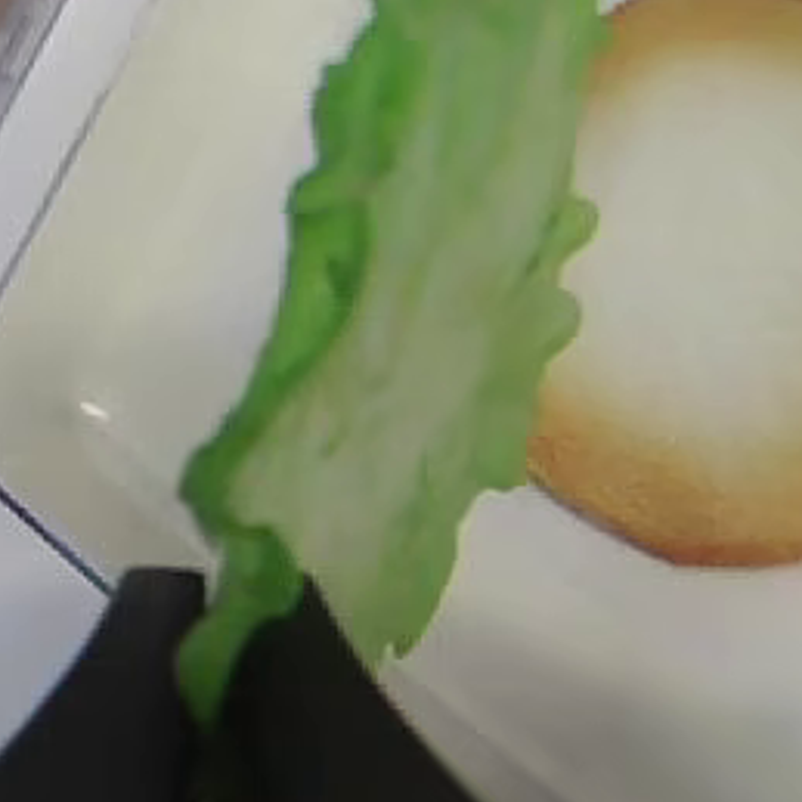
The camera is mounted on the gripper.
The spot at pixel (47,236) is 1 inch above the table.
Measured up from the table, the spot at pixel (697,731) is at 0 inches.
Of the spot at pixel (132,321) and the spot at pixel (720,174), the spot at pixel (132,321) is lower.
